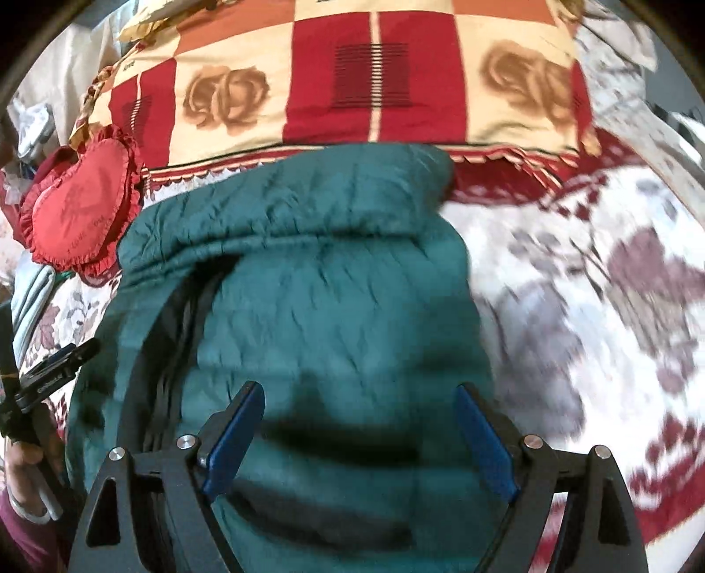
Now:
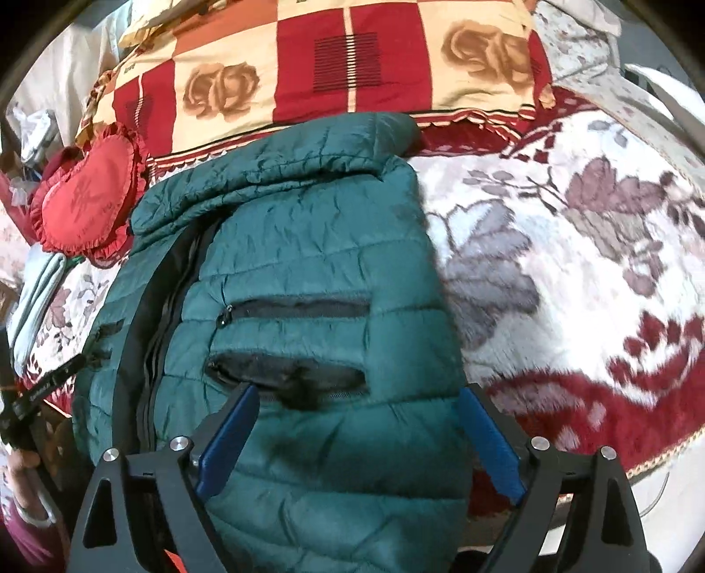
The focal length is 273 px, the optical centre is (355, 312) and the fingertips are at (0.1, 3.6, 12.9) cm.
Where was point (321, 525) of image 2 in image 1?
out of view
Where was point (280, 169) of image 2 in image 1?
[295, 223]
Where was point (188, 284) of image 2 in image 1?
[186, 366]
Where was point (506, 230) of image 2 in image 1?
[558, 331]
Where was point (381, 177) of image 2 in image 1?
[423, 248]
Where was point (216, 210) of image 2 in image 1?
[214, 259]
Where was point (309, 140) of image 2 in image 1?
[332, 182]
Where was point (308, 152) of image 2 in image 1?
[333, 203]
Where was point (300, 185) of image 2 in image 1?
[319, 242]
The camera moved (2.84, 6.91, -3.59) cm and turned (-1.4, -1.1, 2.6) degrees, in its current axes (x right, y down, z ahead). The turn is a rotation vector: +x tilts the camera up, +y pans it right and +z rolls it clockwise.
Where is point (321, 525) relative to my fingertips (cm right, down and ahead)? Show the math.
Same point in image 1: out of view, so can't triangulate
Depth by eye ~ 9.9 cm
Right of the camera ~ -1.6 cm
Down from the camera ~ 10.1 cm
Offset = (right, down, depth) - fingertips = (-1.6, 10.1, 9.9) - (0.1, 3.6, 12.9) = (-1.7, 6.5, -3.0) cm
Between the fingers? no
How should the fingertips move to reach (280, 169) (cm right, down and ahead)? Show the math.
Same point in image 1: (295, 223)
Lens distortion: too large to triangulate
Depth by eye ~ 24.4 cm
Right of the camera ~ -7.6 cm
Down from the camera ~ -14.6 cm
Offset = (right, down, depth) - fingertips = (-7.6, -14.6, 24.4) - (0.1, 3.6, 12.9) = (-7.7, -18.2, 11.5) cm
Between the fingers? no
